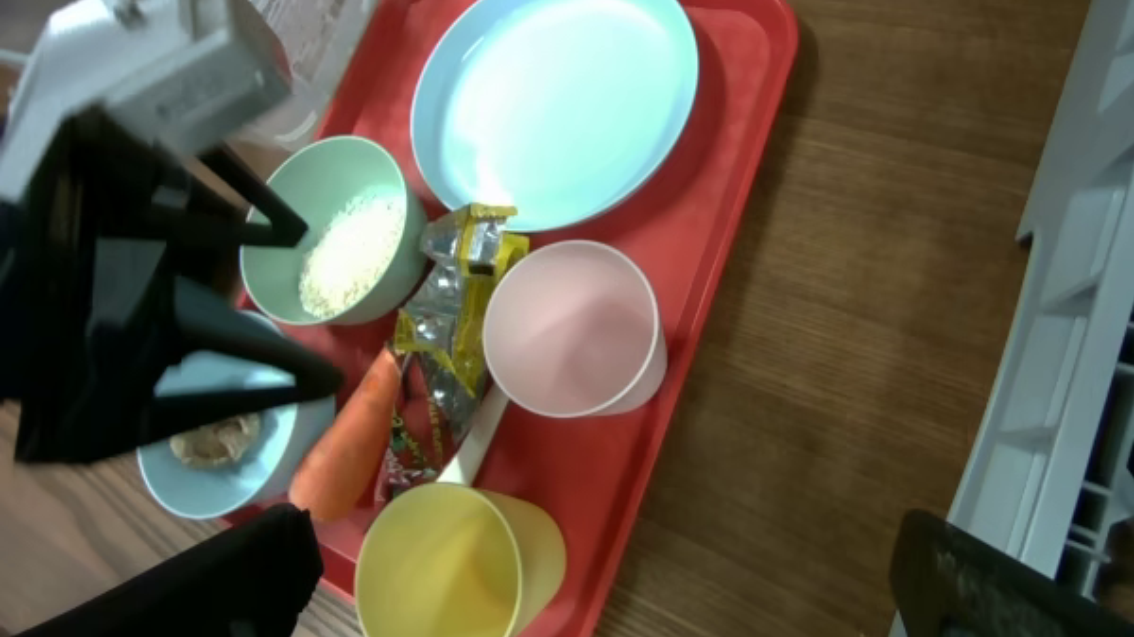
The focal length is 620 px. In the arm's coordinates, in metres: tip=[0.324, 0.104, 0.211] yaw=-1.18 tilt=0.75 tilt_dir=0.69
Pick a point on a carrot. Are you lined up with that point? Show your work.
Carrot: at (343, 464)
Where the gripper would land, going straight down: (717, 504)
Error right in the picture ≈ -0.196 m
Error up in the picture ≈ 0.018 m
Picture right, in the arm's axes = (cos(yaw), sin(yaw)) = (cos(-1.18), sin(-1.18)) = (0.381, -0.925)
Picture up, in the arm's axes = (-sin(yaw), cos(yaw)) = (0.925, 0.381)
Move = error right × picture right + error up × picture up = -0.196 × (0.381, -0.925) + 0.018 × (0.925, 0.381) = (-0.058, 0.188) m
New position = tip + move = (0.324, 0.104) + (-0.058, 0.188) = (0.266, 0.292) m
Length of the move = √((-0.058)² + 0.188²) = 0.197 m
Lined up (within 0.02 m)? 0.197 ≥ 0.02, so no
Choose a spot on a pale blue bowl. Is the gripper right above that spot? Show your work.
Pale blue bowl: at (199, 494)
Where the gripper would land, going straight down: (717, 504)
Error right in the picture ≈ -0.298 m
Error up in the picture ≈ 0.002 m
Picture right, in the arm's axes = (cos(yaw), sin(yaw)) = (cos(-1.18), sin(-1.18)) = (0.381, -0.925)
Picture up, in the arm's axes = (-sin(yaw), cos(yaw)) = (0.925, 0.381)
Move = error right × picture right + error up × picture up = -0.298 × (0.381, -0.925) + 0.002 × (0.925, 0.381) = (-0.112, 0.276) m
New position = tip + move = (0.324, 0.104) + (-0.112, 0.276) = (0.212, 0.380) m
Length of the move = √((-0.112)² + 0.276²) = 0.298 m
Lined up (within 0.02 m)? 0.298 ≥ 0.02, so no
